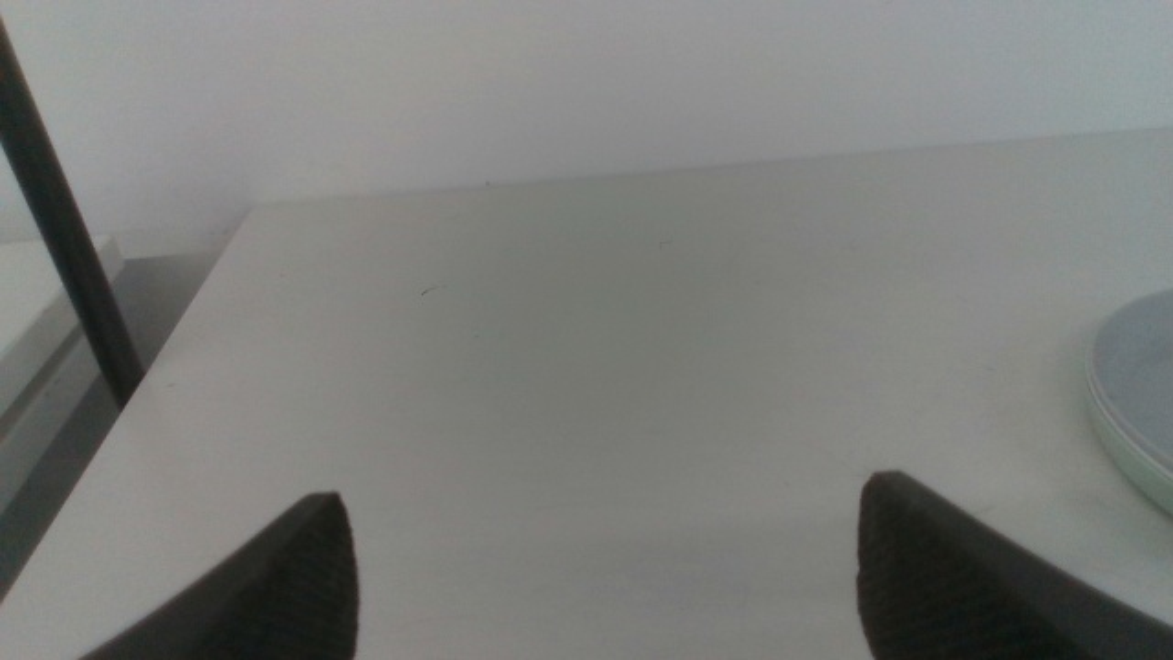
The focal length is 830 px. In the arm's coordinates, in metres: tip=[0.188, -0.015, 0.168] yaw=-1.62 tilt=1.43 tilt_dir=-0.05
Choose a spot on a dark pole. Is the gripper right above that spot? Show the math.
Dark pole: pixel (66, 220)
Spot straight below the gripper: below the image
Gap right in the image ≈ -0.245 m
Gap up in the image ≈ 0.274 m
Image right, in the arm's axes = (cos(yaw), sin(yaw)) = (cos(-1.62), sin(-1.62)) = (-0.049, -0.999)
Image up, in the arm's axes = (-sin(yaw), cos(yaw)) = (0.999, -0.049)
Move = gap right * image right + gap up * image up = -0.245 * (-0.049, -0.999) + 0.274 * (0.999, -0.049) = (0.286, 0.231) m
Goal = tip + move = (0.188, -0.015) + (0.286, 0.231) = (0.474, 0.216) m
Length of the move = sqrt(0.286^2 + 0.231^2) = 0.368 m
Lined up (within 0.02 m)? 0.368 >= 0.02, so no
